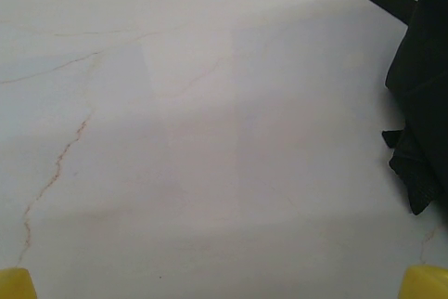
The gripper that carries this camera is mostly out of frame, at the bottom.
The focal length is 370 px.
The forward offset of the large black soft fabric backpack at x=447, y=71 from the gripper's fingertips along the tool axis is 8.0 centimeters.
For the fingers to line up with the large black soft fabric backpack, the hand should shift 9.6 centimeters right.
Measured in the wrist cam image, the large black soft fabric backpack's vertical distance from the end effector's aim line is 3.6 centimeters up.
